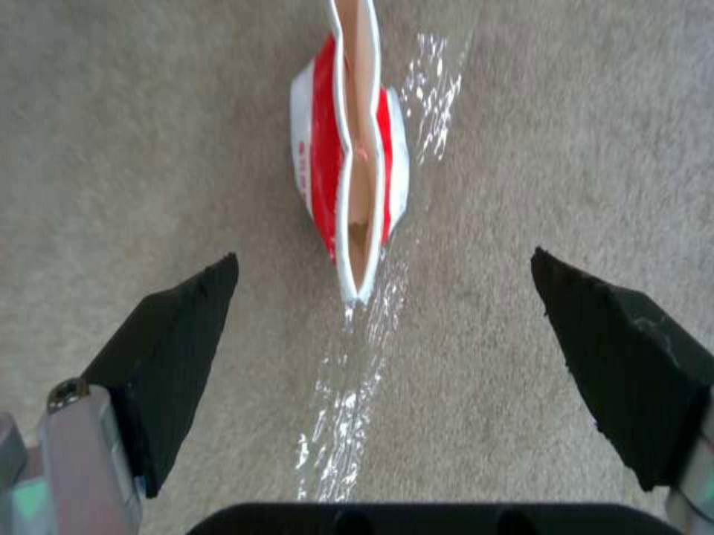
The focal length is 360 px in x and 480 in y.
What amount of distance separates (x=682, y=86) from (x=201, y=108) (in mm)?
376

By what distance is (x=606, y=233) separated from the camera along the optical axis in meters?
0.270

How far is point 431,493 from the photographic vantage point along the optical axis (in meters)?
0.226

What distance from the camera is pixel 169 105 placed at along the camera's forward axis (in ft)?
0.744

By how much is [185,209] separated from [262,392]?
9.6 cm

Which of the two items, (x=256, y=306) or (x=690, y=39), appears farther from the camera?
(x=690, y=39)

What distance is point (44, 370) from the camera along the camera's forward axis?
0.197 metres

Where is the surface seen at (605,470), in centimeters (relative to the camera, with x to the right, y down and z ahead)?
(16.9, 10.3, 24.7)

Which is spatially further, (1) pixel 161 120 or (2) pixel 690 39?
(2) pixel 690 39

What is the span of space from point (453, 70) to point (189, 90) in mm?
182

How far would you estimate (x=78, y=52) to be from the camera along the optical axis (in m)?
0.221

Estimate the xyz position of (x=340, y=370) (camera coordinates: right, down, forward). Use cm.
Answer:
(-1.1, 4.7, 22.4)

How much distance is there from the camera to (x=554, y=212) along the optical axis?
265 millimetres

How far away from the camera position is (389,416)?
0.742ft

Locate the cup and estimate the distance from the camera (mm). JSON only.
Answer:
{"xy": [349, 186], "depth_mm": 167}

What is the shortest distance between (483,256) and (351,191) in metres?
0.124

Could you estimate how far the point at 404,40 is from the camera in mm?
261
